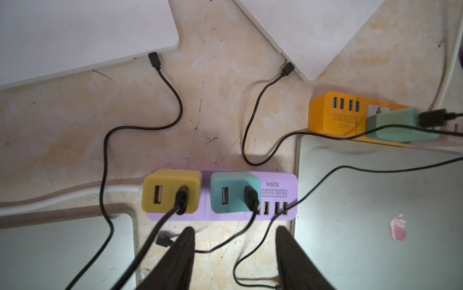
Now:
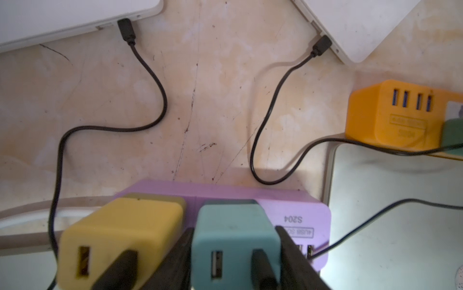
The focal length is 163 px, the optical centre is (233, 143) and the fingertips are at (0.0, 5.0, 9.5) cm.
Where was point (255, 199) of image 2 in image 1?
[246, 171]
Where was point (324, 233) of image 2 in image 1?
[294, 194]
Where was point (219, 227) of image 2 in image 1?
[225, 177]
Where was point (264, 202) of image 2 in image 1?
[252, 173]
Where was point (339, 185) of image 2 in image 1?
[304, 163]
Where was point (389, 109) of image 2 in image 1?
[331, 110]
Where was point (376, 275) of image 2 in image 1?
[334, 227]
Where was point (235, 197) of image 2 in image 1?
[233, 170]
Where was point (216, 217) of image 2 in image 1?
[222, 174]
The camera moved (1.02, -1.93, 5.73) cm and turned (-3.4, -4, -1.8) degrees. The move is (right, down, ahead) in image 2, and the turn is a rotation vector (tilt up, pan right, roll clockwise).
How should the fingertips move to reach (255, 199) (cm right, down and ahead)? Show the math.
Same point in image 1: (246, 171)
Lens distortion: small
With the camera's turn undone = (246, 171) rotated by (3.4, 4, 1.8) degrees = (257, 162)
Disparity in y = 162 − 199 = -37 px
Pixels from centre = 162 − 143 = 19 px
Depth = (focal length × move down − pixels from centre × move ahead) ÷ disparity = (163 × (-1.93) − 19 × 5.73) ÷ (-37) = (-314.59 − 108.87) ÷ (-37) = -423.46 ÷ (-37) = 11.4 cm
Right of the camera ≈ 1.6 cm
Down from the camera ≈ 3.7 cm
Offset = (right, down, depth) − fingertips = (1.6, 3.7, 11.4) − (0.0, 5.0, 9.5) = (1.6, -1.3, 1.9) cm
Is that point where the fingertips would close? no
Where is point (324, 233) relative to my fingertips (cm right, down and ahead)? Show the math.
Same point in image 1: (294, 194)
Lens distortion: small
With the camera's turn undone = (294, 194) rotated by (3.4, 4, 1.8) degrees = (305, 187)
Disparity in y = 187 − 233 = -46 px
Pixels from centre = 187 − 143 = 44 px
Depth = (focal length × move down − pixels from centre × move ahead) ÷ disparity = (163 × (-1.93) − 44 × 5.73) ÷ (-46) = (-314.59 − 252.12) ÷ (-46) = -566.71 ÷ (-46) = 12.3 cm
Right of the camera ≈ 6.9 cm
Down from the camera ≈ 6.4 cm
Offset = (right, down, depth) − fingertips = (6.9, 6.4, 12.3) − (0.0, 5.0, 9.5) = (6.9, 1.4, 2.8) cm
Is that point where the fingertips would close? no
